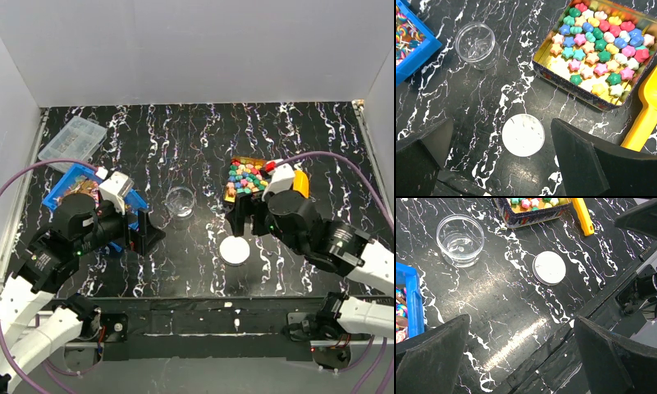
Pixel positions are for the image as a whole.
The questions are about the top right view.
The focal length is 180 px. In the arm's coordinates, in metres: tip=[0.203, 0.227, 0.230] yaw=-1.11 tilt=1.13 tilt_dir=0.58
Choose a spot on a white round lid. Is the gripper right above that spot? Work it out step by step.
White round lid: pixel (523, 135)
Spot straight below the gripper: (527, 134)
Error right in the picture: about -0.008 m
Error up in the picture: about 0.000 m
Picture right, in the arm's axes = (cos(yaw), sin(yaw)) = (cos(-1.11), sin(-1.11)) = (0.445, -0.896)
Picture up, in the arm's axes = (-sin(yaw), cos(yaw)) = (0.896, 0.445)
Move = error right * picture right + error up * picture up = -0.008 * (0.445, -0.896) + 0.000 * (0.896, 0.445) = (-0.004, 0.007) m
New position = tip + move = (0.203, 0.227) + (-0.004, 0.007) = (0.199, 0.234) m
Distance to move = sqrt((-0.004)^2 + 0.007^2) = 0.008 m
Lined up (within 0.02 m)? 0.008 < 0.02, so yes
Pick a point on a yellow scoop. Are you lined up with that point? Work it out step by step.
Yellow scoop: pixel (656, 98)
Spot straight below the gripper: (527, 134)
Error right in the picture: about 0.223 m
Error up in the picture: about 0.057 m
Picture right, in the arm's axes = (cos(yaw), sin(yaw)) = (cos(-1.11), sin(-1.11)) = (0.445, -0.896)
Picture up, in the arm's axes = (-sin(yaw), cos(yaw)) = (0.896, 0.445)
Move = error right * picture right + error up * picture up = 0.223 * (0.445, -0.896) + 0.057 * (0.896, 0.445) = (0.150, -0.174) m
New position = tip + move = (0.203, 0.227) + (0.150, -0.174) = (0.353, 0.053) m
Distance to move = sqrt(0.150^2 + (-0.174)^2) = 0.230 m
Lined up (within 0.02 m)? 0.230 >= 0.02, so no
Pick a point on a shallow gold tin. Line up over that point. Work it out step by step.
Shallow gold tin: pixel (579, 90)
Spot straight below the gripper: (527, 134)
Error right in the picture: about 0.097 m
Error up in the picture: about 0.071 m
Picture right, in the arm's axes = (cos(yaw), sin(yaw)) = (cos(-1.11), sin(-1.11)) = (0.445, -0.896)
Picture up, in the arm's axes = (-sin(yaw), cos(yaw)) = (0.896, 0.445)
Move = error right * picture right + error up * picture up = 0.097 * (0.445, -0.896) + 0.071 * (0.896, 0.445) = (0.107, -0.055) m
New position = tip + move = (0.203, 0.227) + (0.107, -0.055) = (0.310, 0.172) m
Distance to move = sqrt(0.107^2 + (-0.055)^2) = 0.120 m
Lined up before the move (within 0.02 m)? 0.120 >= 0.02, so no
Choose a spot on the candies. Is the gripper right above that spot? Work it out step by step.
Candies: pixel (599, 45)
Spot straight below the gripper: (527, 134)
Error right in the picture: about 0.147 m
Error up in the picture: about 0.166 m
Picture right, in the arm's axes = (cos(yaw), sin(yaw)) = (cos(-1.11), sin(-1.11)) = (0.445, -0.896)
Picture up, in the arm's axes = (-sin(yaw), cos(yaw)) = (0.896, 0.445)
Move = error right * picture right + error up * picture up = 0.147 * (0.445, -0.896) + 0.166 * (0.896, 0.445) = (0.214, -0.058) m
New position = tip + move = (0.203, 0.227) + (0.214, -0.058) = (0.417, 0.169) m
Distance to move = sqrt(0.214^2 + (-0.058)^2) = 0.222 m
Lined up (within 0.02 m)? 0.222 >= 0.02, so no
